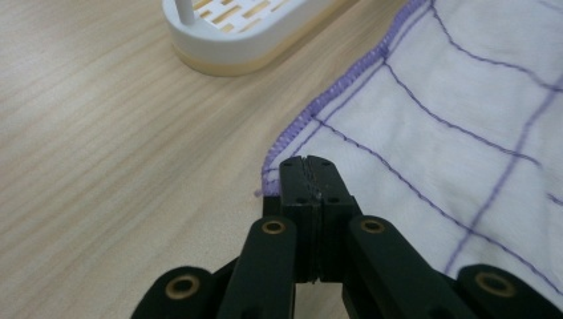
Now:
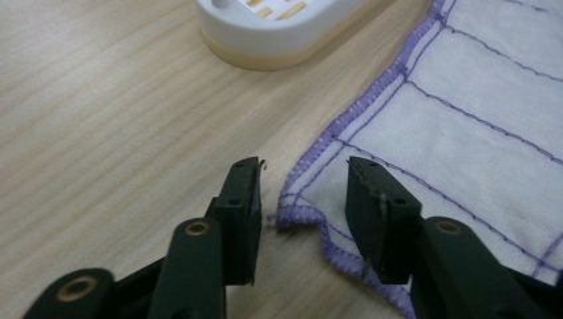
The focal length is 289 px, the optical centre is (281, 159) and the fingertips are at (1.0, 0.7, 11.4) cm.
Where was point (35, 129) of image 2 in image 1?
[26, 134]
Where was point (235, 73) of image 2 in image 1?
[204, 80]
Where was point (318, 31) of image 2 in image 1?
[274, 40]
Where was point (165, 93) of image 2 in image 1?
[143, 99]
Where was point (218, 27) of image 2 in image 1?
[187, 41]
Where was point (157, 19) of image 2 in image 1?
[134, 37]
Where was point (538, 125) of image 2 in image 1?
[478, 116]
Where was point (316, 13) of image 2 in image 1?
[272, 25]
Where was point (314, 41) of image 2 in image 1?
[272, 49]
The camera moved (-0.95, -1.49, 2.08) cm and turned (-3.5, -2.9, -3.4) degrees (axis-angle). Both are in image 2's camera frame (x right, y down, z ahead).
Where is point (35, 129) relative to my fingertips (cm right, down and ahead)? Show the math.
Match in image 1: (26, 134)
Lens distortion: small
With the camera's turn undone = (26, 134) rotated by (3.5, 2.9, 3.4) degrees = (51, 103)
Disparity in y = 103 - 129 = -26 px
Pixels from centre = 103 - 159 = -56 px
Depth = (focal length * move down - pixels from centre * move ahead) / disparity = (289 * (-1.49) - (-56) * 2.08) / (-26) = (-430.61 - (-116.48)) / (-26) = -314.13 / (-26) = 12.1 cm
Right of the camera = (x - centre x) * depth / focal length = (35 - 281) * 12.1 / 289 = -10.3 cm
Down from the camera = (y - centre y) * depth / focal length = (129 - 159) * 12.1 / 289 = -1.3 cm
From the fingertips = (right, down, depth) - fingertips = (-10.3, -1.3, 12.1) - (1.0, 0.7, 11.4) = (-11.3, -2.0, 0.7) cm
If I closed now, would that point be between the fingertips? no
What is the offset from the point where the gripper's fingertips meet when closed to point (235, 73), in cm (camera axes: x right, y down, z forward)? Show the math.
Match in image 1: (204, 80)
Lens distortion: small
With the camera's turn undone = (204, 80) rotated by (3.5, 2.9, 3.4) degrees = (224, 58)
Disparity in y = 58 - 73 = -15 px
Pixels from centre = 58 - 159 = -101 px
Depth = (focal length * move down - pixels from centre * move ahead) / disparity = (289 * (-1.49) - (-101) * 2.08) / (-15) = (-430.61 - (-210.08)) / (-15) = -220.53 / (-15) = 14.7 cm
Right of the camera = (x - centre x) * depth / focal length = (235 - 281) * 14.7 / 289 = -2.3 cm
Down from the camera = (y - centre y) * depth / focal length = (73 - 159) * 14.7 / 289 = -4.4 cm
From the fingertips = (right, down, depth) - fingertips = (-2.3, -4.4, 14.7) - (1.0, 0.7, 11.4) = (-3.3, -5.1, 3.3) cm
If I closed now, would that point be between the fingertips? no
